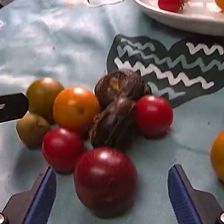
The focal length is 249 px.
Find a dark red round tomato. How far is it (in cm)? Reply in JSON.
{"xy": [105, 180], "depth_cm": 12.9}
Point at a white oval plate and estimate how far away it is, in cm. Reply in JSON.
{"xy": [218, 22], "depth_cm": 22.4}
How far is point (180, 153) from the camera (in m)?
0.169
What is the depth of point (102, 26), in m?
0.339
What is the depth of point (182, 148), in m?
0.172
